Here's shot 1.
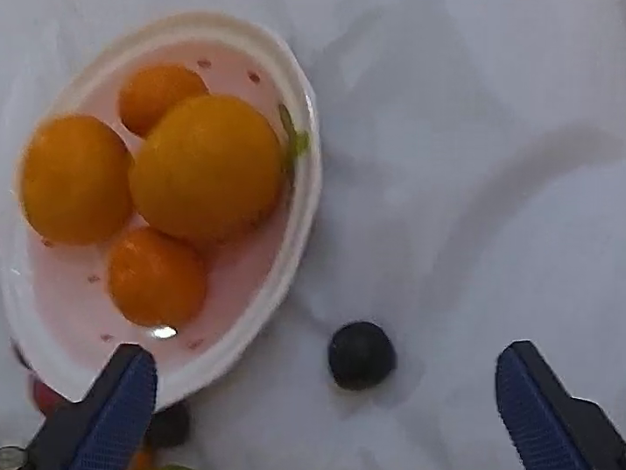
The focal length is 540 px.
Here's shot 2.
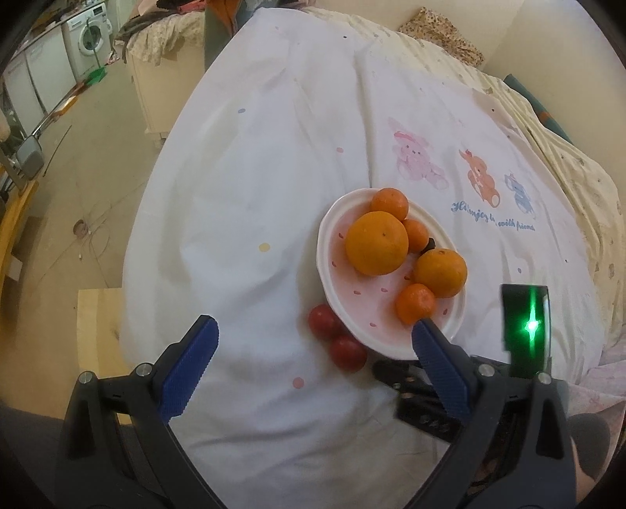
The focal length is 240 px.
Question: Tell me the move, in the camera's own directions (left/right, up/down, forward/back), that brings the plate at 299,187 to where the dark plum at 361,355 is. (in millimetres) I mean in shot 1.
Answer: 22 millimetres to the right / 58 millimetres down / 25 millimetres back

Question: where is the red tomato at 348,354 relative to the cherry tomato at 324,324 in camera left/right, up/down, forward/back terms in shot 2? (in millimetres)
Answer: 20 millimetres to the right / 25 millimetres down / 10 millimetres back

